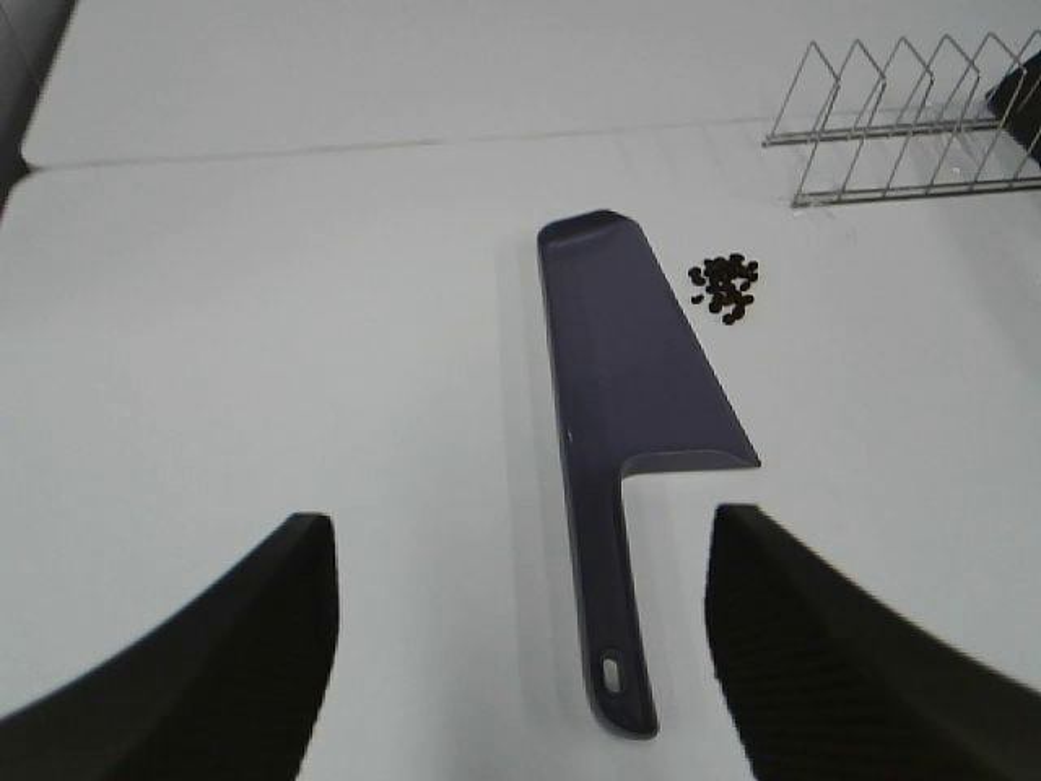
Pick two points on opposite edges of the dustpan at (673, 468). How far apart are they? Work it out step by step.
Physical size ≈ 11.5 cm
Edge pixels: (562, 482), (758, 459)
Apparent size = √((758 − 562)² + (482 − 459)²) = 197 px
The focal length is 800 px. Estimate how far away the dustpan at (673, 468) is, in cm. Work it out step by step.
Distance from the camera = focal length × physical size / apparent size = 800 × 11.5 / 197 = 46.7 cm
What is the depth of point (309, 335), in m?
0.508
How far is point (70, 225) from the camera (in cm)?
56.1
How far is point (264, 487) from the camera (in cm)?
44.2
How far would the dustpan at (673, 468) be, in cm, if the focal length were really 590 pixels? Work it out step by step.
Distance from the camera = focal length × physical size / apparent size = 590 × 11.5 / 197 = 34.4 cm
